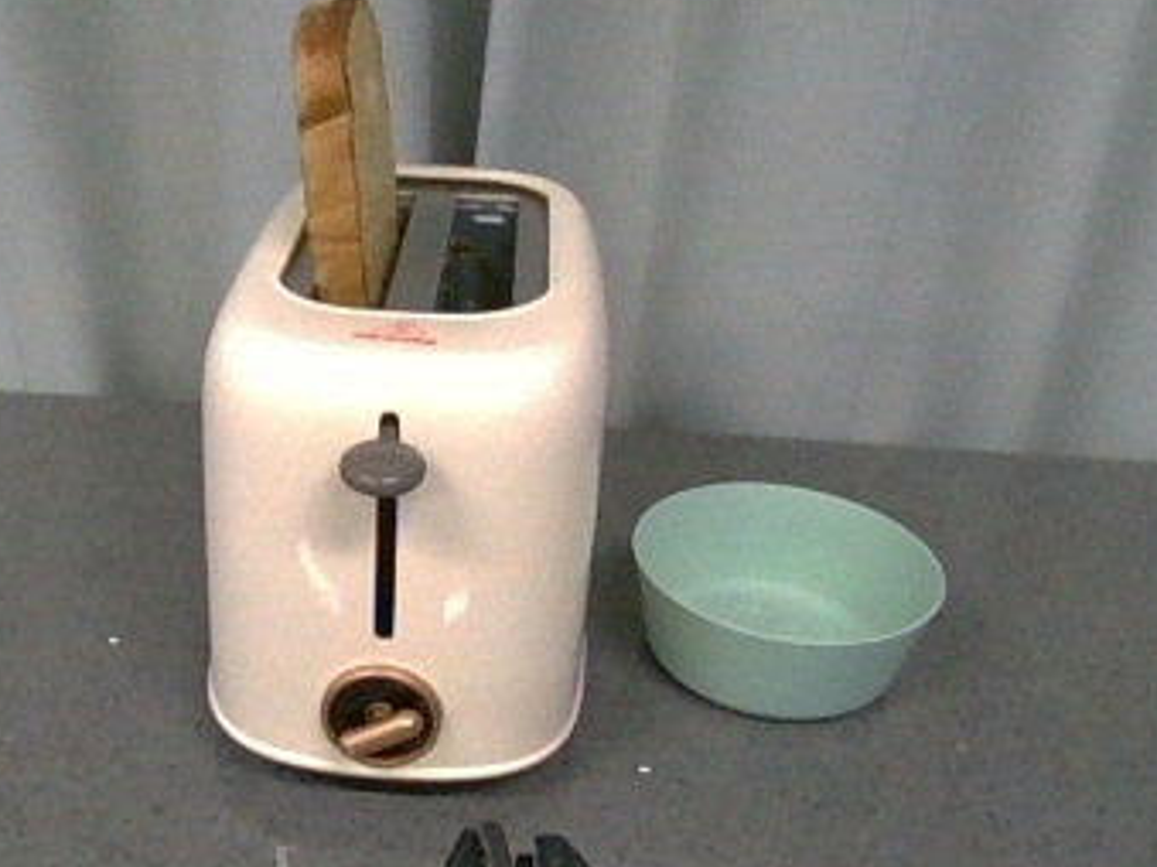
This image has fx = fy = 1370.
Operator: Which is the more distant of the toaster seen at (401, 452) and the mint-green bowl seen at (786, 599)?
Robot: The mint-green bowl is further.
Operator: Does the width of the toaster seen at (401, 452) exceed 7 inches? Answer yes or no.
Robot: No
Operator: In the real world, how wide is the mint-green bowl seen at (786, 599)?
Robot: It measures about 4.5 inches.
Operator: How far apart are the toaster seen at (401, 452) and the mint-green bowl seen at (786, 599) in real space, point to point?
Robot: About 10.4 inches apart.
